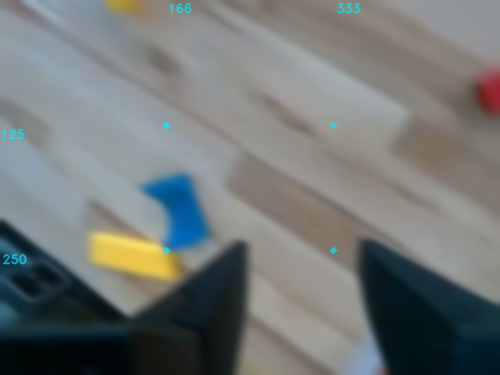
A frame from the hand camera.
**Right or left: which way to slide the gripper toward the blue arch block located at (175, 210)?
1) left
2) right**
1)

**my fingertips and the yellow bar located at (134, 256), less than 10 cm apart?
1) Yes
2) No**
2)

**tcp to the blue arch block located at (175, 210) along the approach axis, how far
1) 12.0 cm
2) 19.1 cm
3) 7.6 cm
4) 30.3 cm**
2)

